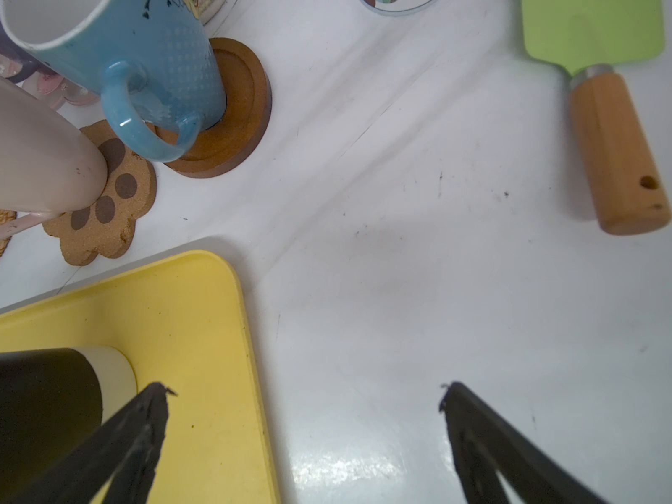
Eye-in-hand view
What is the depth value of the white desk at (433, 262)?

183 mm.

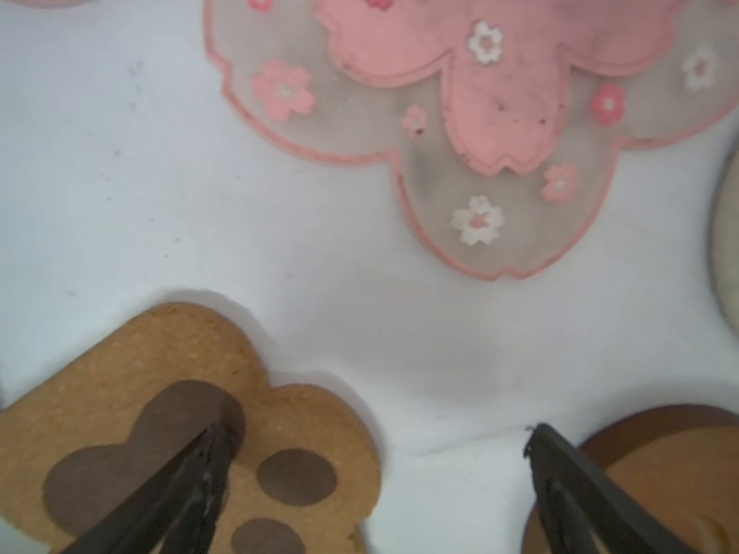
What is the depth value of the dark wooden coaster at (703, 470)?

108 mm.

